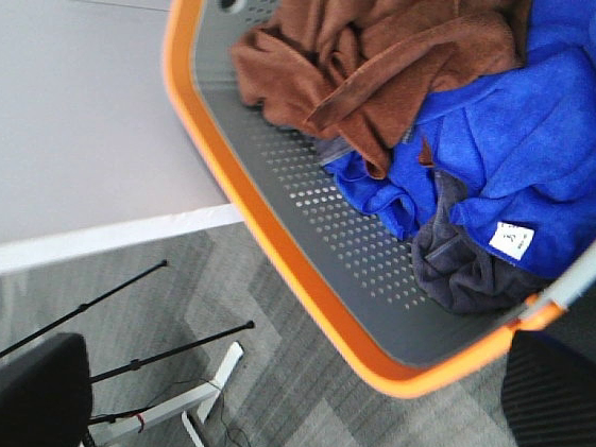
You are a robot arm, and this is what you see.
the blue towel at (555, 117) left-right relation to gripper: Right
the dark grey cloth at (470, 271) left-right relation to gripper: Right
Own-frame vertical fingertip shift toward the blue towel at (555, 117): Up
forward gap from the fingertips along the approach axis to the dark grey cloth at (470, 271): 0.274 m
